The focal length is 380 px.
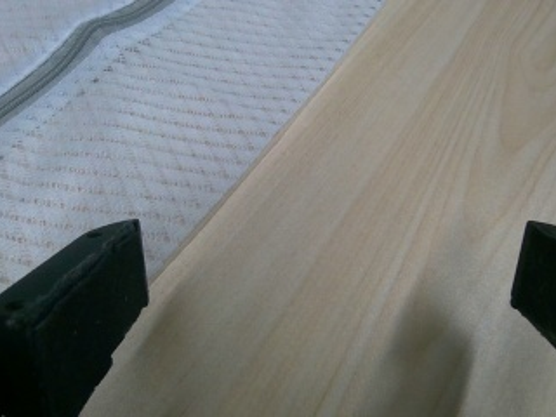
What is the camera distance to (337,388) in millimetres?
97

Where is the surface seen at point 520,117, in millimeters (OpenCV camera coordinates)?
(95, -36, 143)

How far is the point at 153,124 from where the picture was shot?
134mm

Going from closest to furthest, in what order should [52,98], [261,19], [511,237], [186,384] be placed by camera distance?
[186,384] → [511,237] → [52,98] → [261,19]

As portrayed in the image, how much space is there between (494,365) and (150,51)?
6.28 inches

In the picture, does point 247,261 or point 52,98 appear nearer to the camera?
point 247,261

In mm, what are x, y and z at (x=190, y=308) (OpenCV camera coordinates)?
(-24, 28, 106)

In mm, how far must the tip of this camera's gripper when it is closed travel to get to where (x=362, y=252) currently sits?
13

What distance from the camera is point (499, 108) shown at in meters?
0.145

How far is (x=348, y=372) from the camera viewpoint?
99mm

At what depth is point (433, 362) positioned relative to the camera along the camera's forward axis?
100 millimetres

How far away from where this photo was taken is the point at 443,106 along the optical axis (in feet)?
0.472

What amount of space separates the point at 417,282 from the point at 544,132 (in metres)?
0.084

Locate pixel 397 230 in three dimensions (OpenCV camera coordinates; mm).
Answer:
(38, 7, 119)

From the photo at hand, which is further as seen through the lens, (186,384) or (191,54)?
(191,54)

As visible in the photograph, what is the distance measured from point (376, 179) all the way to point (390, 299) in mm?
41

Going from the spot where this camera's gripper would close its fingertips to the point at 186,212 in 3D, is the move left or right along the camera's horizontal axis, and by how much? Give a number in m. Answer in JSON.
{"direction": "left", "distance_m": 0.044}

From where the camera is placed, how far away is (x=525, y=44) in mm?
163

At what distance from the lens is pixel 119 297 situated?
7.5 centimetres

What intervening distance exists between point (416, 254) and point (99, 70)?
0.435 feet

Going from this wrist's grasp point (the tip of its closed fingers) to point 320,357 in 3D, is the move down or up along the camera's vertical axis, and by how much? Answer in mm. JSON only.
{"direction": "down", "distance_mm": 33}

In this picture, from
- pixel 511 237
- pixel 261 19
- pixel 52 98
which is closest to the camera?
pixel 511 237

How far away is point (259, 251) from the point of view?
114 mm

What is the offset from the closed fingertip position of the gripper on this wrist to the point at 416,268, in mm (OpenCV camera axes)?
(27, 12, 1)

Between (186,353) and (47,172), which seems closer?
(186,353)

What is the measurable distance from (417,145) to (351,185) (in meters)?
0.031

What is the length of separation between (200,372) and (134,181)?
0.209 feet
